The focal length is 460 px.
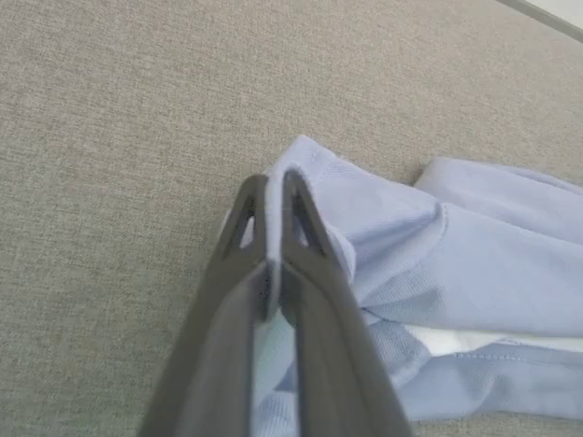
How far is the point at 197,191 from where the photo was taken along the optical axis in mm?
198

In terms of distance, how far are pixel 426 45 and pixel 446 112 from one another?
0.06m

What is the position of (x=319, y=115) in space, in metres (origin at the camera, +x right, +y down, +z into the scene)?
(0.015, -0.057, 0.250)

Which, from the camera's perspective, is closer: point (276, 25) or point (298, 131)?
point (298, 131)

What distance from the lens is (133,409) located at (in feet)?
0.53

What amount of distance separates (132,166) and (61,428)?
97 millimetres

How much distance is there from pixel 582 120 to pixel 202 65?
35.3 cm

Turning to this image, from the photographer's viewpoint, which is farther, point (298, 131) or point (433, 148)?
point (433, 148)

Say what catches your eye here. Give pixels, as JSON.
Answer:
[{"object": "cloth", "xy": [547, 257]}]

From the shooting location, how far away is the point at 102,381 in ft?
0.53

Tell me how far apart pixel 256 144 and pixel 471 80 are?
0.21m

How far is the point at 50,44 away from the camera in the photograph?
0.622 feet

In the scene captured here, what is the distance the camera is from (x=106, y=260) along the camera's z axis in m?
0.17

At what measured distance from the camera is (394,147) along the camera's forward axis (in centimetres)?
26.9

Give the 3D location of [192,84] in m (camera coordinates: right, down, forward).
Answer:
(-0.049, -0.066, 0.217)

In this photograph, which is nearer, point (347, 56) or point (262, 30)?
point (262, 30)

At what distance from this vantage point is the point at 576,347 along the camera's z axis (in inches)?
9.72

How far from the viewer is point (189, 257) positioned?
18.8 centimetres
